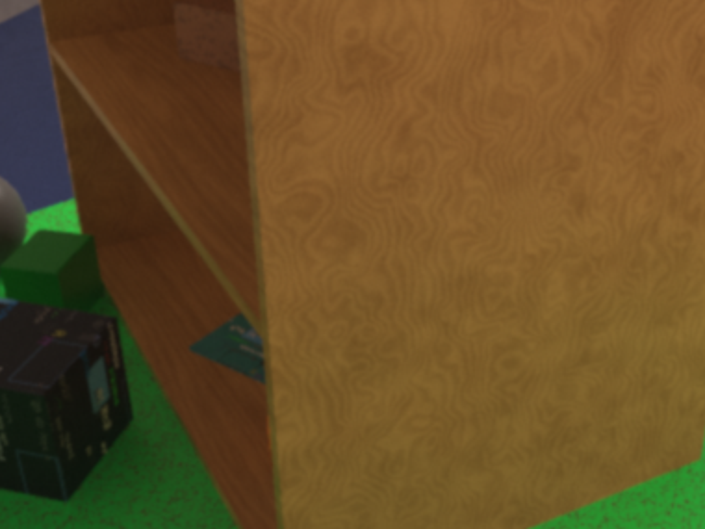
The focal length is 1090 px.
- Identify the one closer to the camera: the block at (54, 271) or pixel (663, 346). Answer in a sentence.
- I'd say pixel (663, 346).
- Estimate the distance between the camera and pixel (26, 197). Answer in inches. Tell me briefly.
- Roughly 111.4 inches.
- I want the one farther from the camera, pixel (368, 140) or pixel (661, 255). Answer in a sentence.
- I'd go with pixel (661, 255).
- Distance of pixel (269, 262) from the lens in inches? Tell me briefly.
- Looks like 15.9 inches.
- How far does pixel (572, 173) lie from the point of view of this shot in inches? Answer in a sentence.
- It's about 17.7 inches away.
